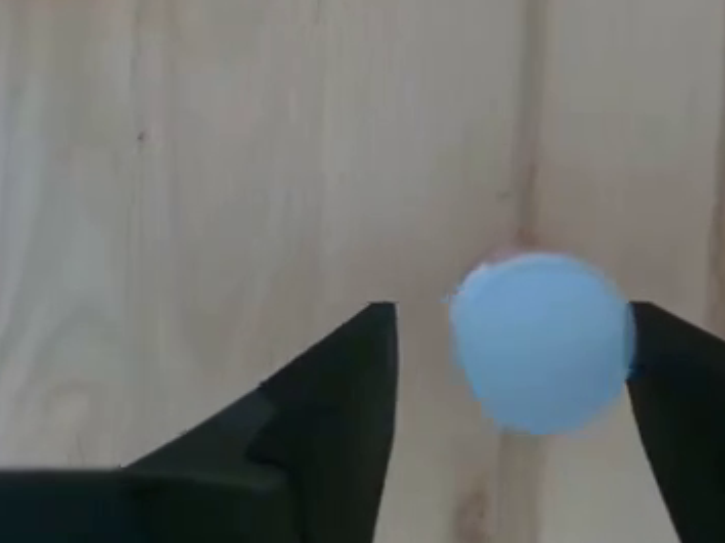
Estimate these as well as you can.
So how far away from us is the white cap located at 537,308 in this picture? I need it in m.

approximately 0.097 metres

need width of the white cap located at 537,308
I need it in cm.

approximately 2.6 centimetres

